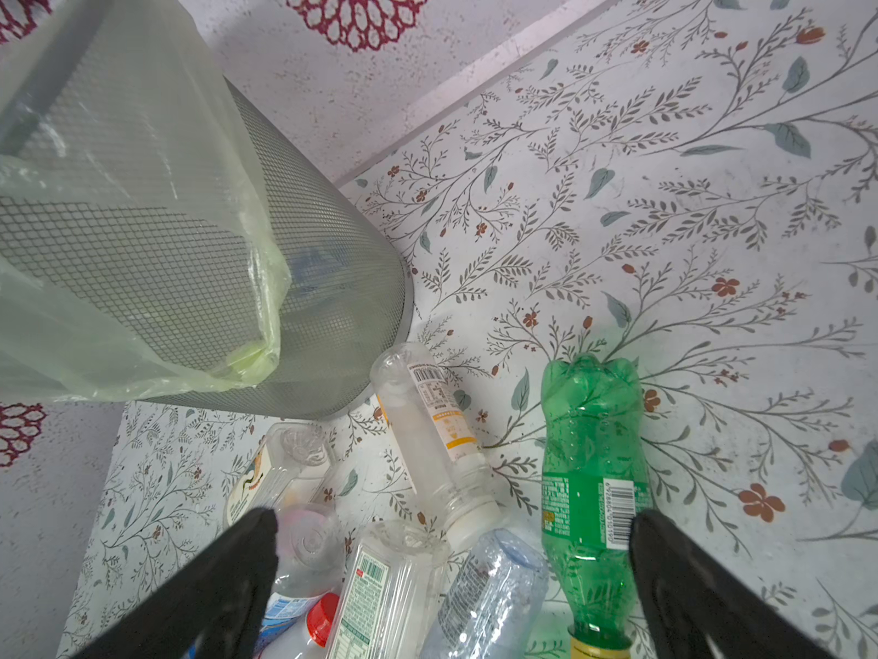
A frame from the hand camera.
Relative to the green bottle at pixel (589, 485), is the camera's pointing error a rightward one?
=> no
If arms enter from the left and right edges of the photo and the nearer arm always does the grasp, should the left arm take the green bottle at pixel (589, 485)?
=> no
